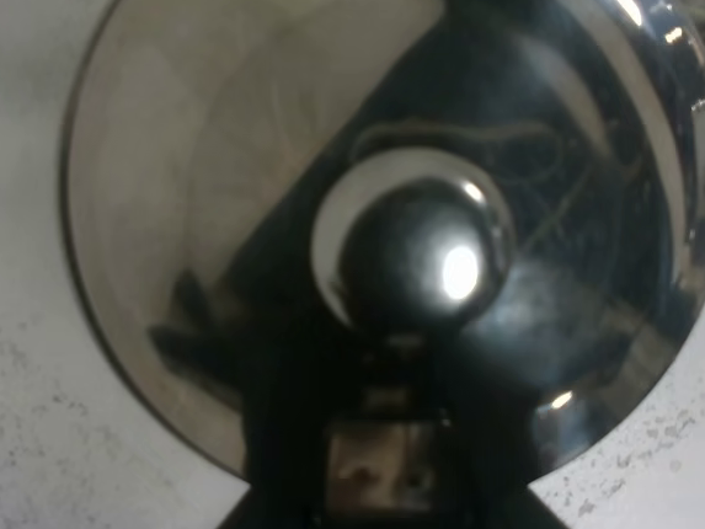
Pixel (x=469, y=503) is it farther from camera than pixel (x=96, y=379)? No
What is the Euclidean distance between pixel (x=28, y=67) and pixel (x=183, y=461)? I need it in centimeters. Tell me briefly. approx 10.1 cm
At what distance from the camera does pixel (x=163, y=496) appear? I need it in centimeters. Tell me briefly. Roughly 19.0 cm from the viewpoint.
